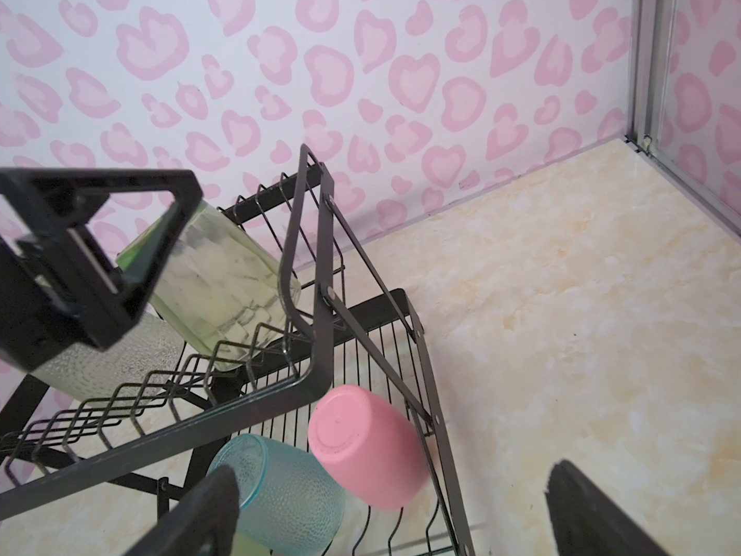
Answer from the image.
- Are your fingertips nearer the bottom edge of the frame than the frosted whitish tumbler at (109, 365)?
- Yes
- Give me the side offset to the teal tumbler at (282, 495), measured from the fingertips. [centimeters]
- 8.2 centimetres left
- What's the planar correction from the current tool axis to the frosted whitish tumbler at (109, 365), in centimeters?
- 19.5 centimetres left, 7.0 centimetres down
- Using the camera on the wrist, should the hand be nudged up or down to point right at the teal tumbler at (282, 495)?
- Down
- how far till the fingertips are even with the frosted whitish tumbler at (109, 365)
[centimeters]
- 13.6 centimetres
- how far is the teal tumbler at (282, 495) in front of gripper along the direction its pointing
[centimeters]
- 11.5 centimetres
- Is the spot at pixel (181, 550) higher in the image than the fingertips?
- No
